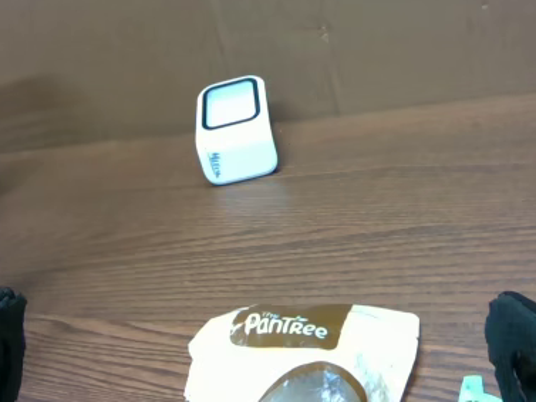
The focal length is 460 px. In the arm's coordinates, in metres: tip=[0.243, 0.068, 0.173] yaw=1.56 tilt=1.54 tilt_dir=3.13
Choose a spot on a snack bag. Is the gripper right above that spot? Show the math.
Snack bag: pixel (330, 352)
Spot straight below the gripper: below the picture
Error right in the picture ≈ -0.002 m
Error up in the picture ≈ 0.112 m
Picture right, in the arm's axes = (cos(yaw), sin(yaw)) = (cos(1.56), sin(1.56)) = (0.011, 1.000)
Picture up, in the arm's axes = (-sin(yaw), cos(yaw)) = (-1.000, 0.011)
Move = error right × picture right + error up × picture up = -0.002 × (0.011, 1.000) + 0.112 × (-1.000, 0.011) = (-0.112, -0.001) m
Target = tip + move = (0.243, 0.068) + (-0.112, -0.001) = (0.131, 0.067) m
Distance to move = √((-0.112)² + (-0.001)²) = 0.112 m
Lined up (within 0.02 m)? 0.112 ≥ 0.02, so no
